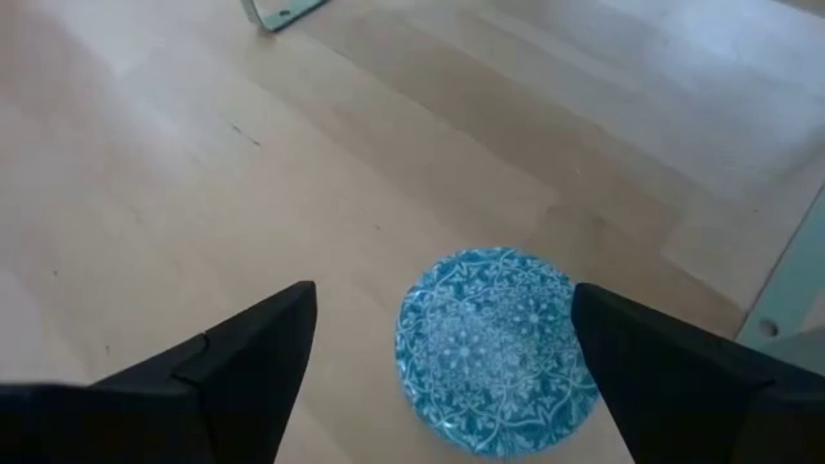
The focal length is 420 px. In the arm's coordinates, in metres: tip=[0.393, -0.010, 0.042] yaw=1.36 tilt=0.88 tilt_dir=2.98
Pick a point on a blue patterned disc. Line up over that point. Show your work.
Blue patterned disc: pixel (496, 380)
Spot straight below the gripper: (449, 324)
Gap right in the image ~ 0.013 m
Gap up in the image ~ -0.017 m
Image right, in the arm's axes = (cos(yaw), sin(yaw)) = (cos(1.36), sin(1.36)) = (0.209, 0.978)
Image up, in the arm's axes = (-sin(yaw), cos(yaw)) = (-0.978, 0.209)
Move = gap right * image right + gap up * image up = 0.013 * (0.209, 0.978) + (-0.017) * (-0.978, 0.209) = (0.019, 0.009) m
Goal = tip + move = (0.393, -0.010) + (0.019, 0.009) = (0.412, -0.001) m
Distance to move = sqrt(0.019**2 + 0.009**2) = 0.021 m
Lined up before the move (within 0.02 m)? 0.021 >= 0.02, so no
